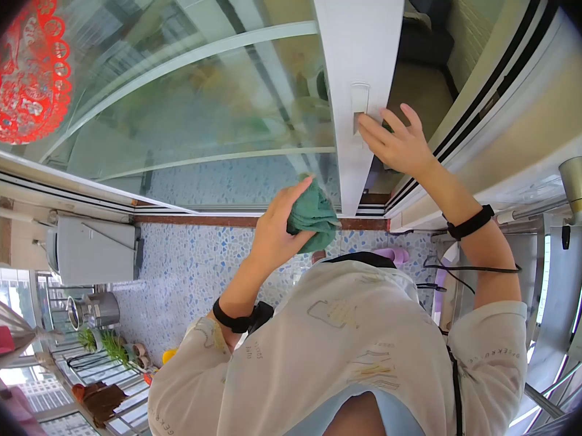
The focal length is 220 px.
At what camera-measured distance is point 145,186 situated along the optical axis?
1.715 metres

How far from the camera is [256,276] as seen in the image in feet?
1.048

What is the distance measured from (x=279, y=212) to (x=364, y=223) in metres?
1.182

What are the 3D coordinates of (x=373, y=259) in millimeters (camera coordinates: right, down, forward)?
(184, 94, 470)

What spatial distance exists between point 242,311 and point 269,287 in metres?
1.136

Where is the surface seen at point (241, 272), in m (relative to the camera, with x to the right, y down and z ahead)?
(-0.077, 0.085, 0.335)

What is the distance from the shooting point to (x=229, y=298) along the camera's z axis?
1.097ft

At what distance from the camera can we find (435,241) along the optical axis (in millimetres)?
1270

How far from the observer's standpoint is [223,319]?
0.344m

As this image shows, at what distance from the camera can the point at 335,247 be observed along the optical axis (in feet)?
4.556

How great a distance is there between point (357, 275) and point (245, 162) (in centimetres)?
139.3

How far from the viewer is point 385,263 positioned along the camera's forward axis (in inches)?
18.52

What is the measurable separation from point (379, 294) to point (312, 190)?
0.756 ft

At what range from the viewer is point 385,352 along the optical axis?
8.44 inches

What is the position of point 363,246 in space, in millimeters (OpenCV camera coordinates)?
(467, 185, 1378)

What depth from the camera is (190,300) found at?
1.585 m

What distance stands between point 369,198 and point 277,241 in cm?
135.4
